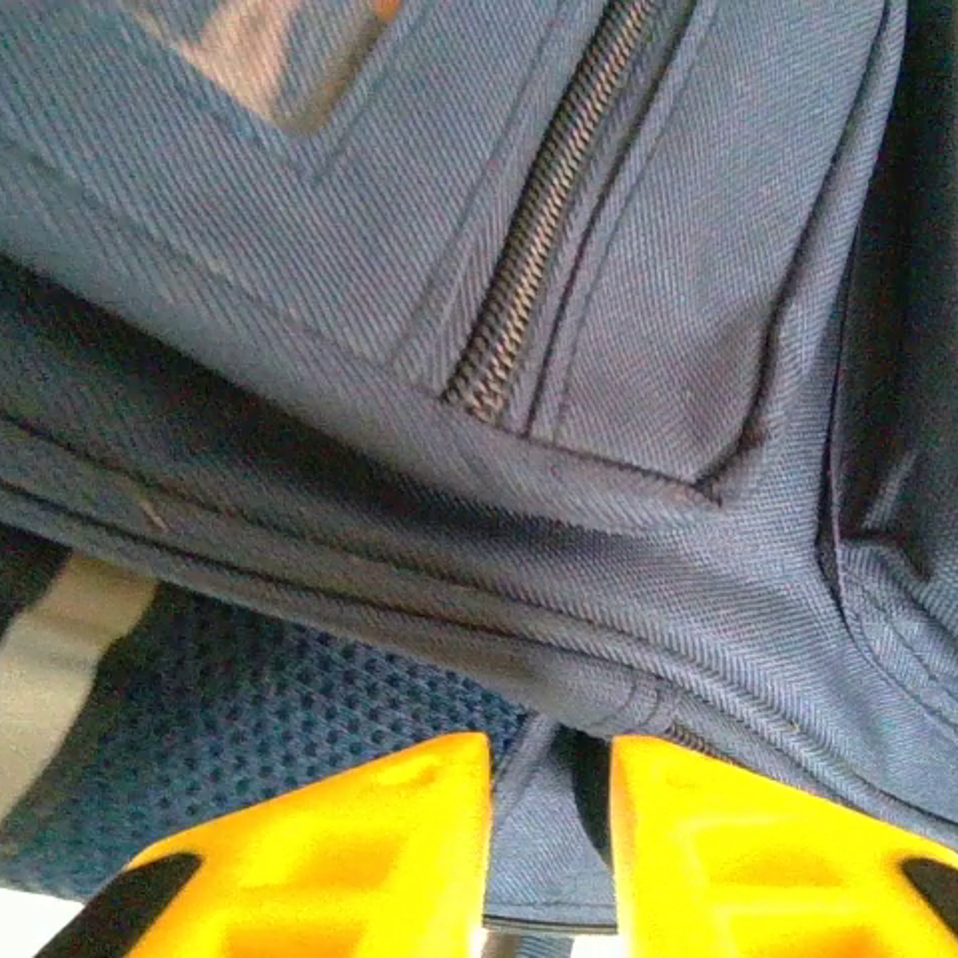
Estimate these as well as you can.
What's the sideways correction so the jaws line up with the closed zip at column 535, row 240 in centimetres?

From here, 0.2 centimetres to the left.

Compute the distance along the gripper's forward axis from the finger tips to the closed zip at column 535, row 240. Use centimetres.

Close to 3.5 centimetres.

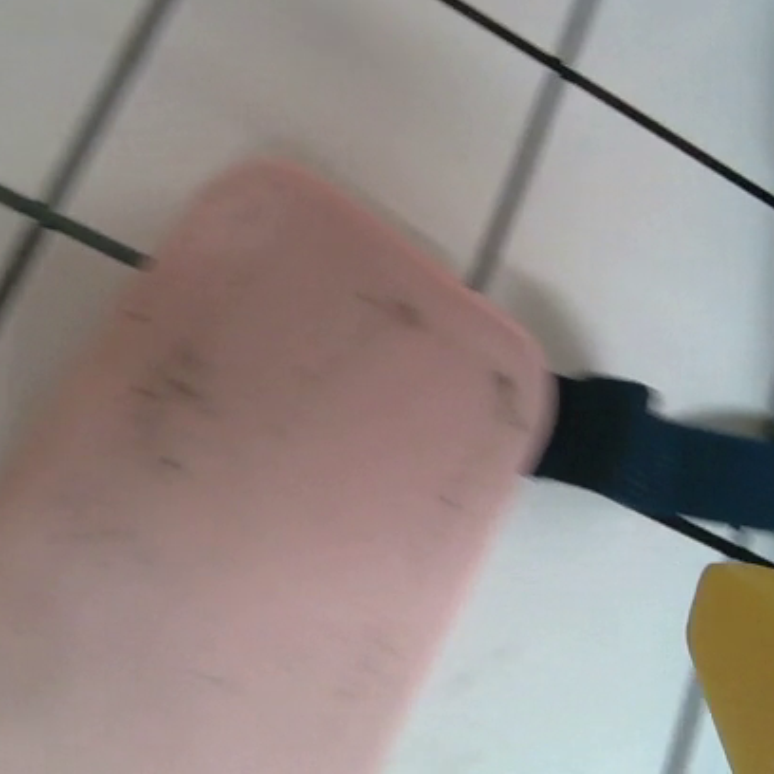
What's the sideways correction so the jaws line up with the pink case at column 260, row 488 in centimetres?

From here, 1.2 centimetres to the left.

Compute the distance along the gripper's forward axis from the finger tips to the navy strap. Use centimetres.

Close to 8.8 centimetres.

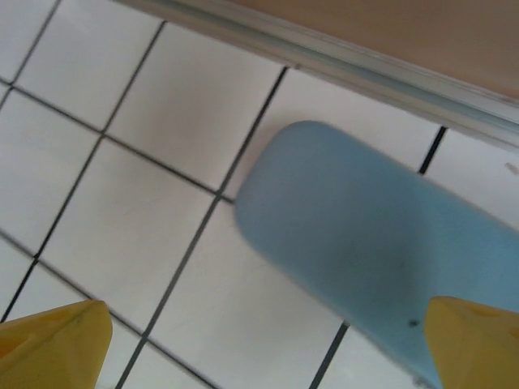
What's the sideways correction so the jaws line up with the metal rail at column 340, row 65 in centimetres?

From here, 4.6 centimetres to the right.

Compute the distance along the gripper's forward axis from the finger tips to the metal rail at column 340, row 65. Use centimetres.

Close to 14.0 centimetres.

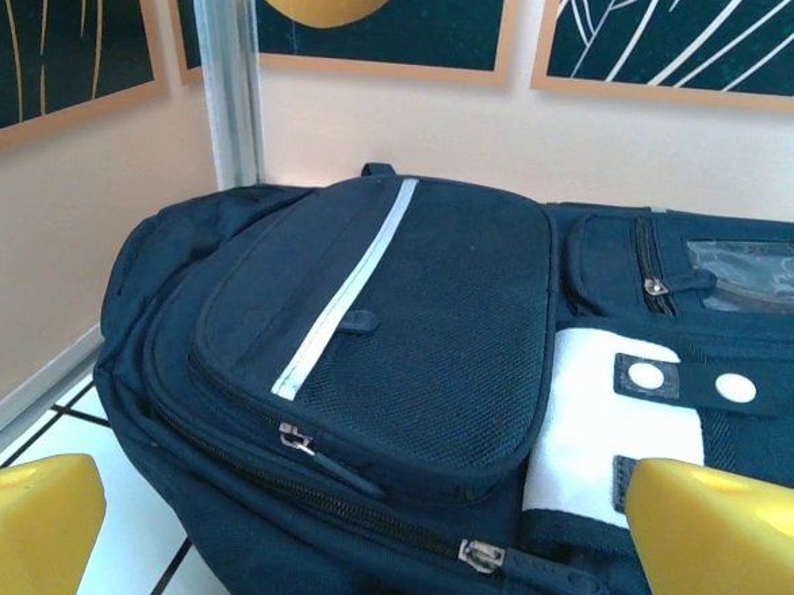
What's the sideways correction so the jaws line up with the bag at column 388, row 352 in centimetres?

From here, 1.1 centimetres to the right.

Compute the distance along the gripper's forward axis from the finger tips to the bag. Use centimetres.

Close to 12.5 centimetres.

